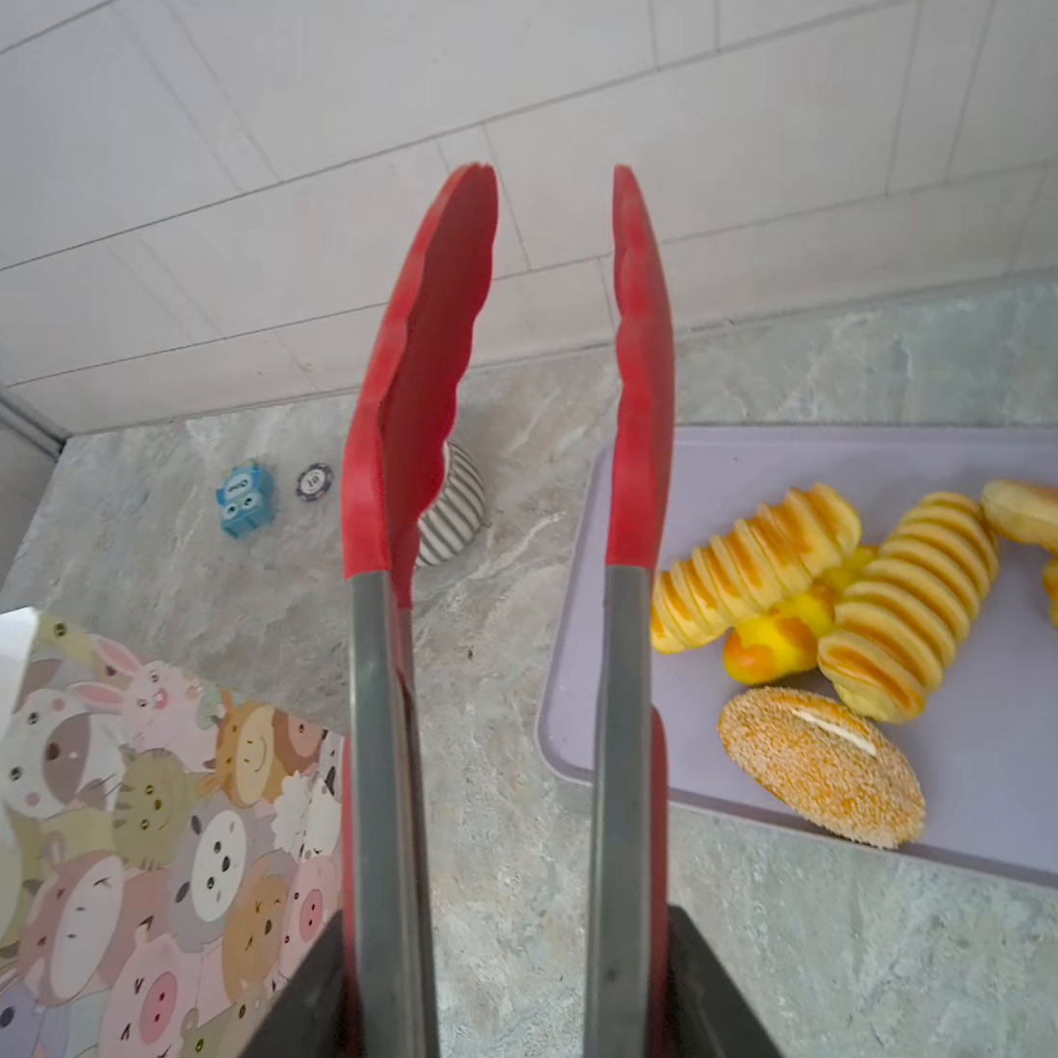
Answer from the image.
Question: If someone accidentally deleted half the image and the sesame bun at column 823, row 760 vanished, which half went, right or left?
Answer: Right.

Question: Compared with panning left, does panning the camera right carry less or more chance of the sesame bun blocking the middle of the view?
Answer: More.

